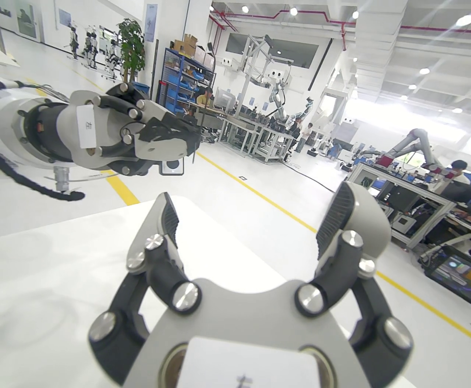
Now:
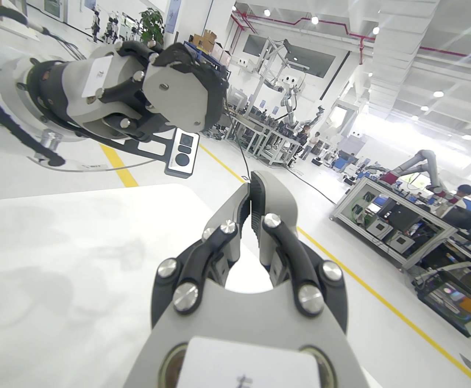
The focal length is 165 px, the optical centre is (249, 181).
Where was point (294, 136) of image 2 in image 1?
[287, 130]
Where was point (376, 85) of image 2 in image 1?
[362, 69]
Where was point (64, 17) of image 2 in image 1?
[40, 37]
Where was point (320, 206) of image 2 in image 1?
[320, 196]
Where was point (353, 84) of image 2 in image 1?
[339, 71]
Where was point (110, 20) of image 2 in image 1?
[88, 34]
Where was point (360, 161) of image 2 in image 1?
[355, 146]
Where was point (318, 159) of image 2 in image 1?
[314, 150]
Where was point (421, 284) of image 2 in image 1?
[426, 261]
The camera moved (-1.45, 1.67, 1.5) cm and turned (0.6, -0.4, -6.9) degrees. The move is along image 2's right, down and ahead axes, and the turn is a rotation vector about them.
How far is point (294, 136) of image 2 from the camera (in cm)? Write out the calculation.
In image 1: (287, 130)
Lens distortion: small
With the camera's turn undone = (287, 130) rotated by (-0.6, 0.4, 6.9) degrees = (294, 137)
Shift in y = 137 − 136 = 1 px, too small to triangulate
Estimated depth ≈ 424.9 cm
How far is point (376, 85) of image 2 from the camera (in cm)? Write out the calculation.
In image 1: (362, 69)
Lens distortion: small
With the camera's turn undone = (362, 69) rotated by (-0.6, 0.4, 6.9) degrees = (375, 85)
Shift in x = 375 − 376 = -1 px, too small to triangulate
Estimated depth ≈ 521.5 cm
